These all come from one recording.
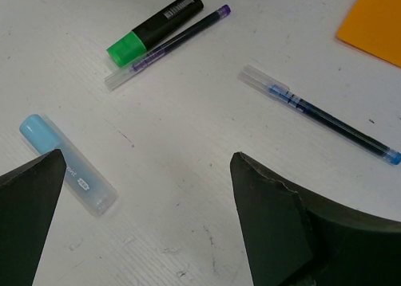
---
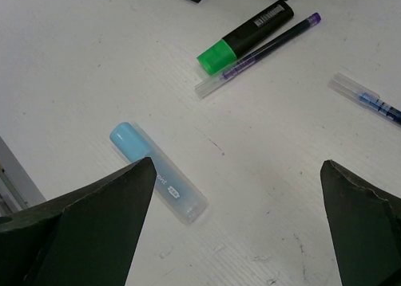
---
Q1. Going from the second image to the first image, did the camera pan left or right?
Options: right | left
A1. right

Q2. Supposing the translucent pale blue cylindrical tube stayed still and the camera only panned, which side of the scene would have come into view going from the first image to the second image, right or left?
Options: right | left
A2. left

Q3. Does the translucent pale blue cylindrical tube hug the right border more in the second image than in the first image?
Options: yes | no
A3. yes

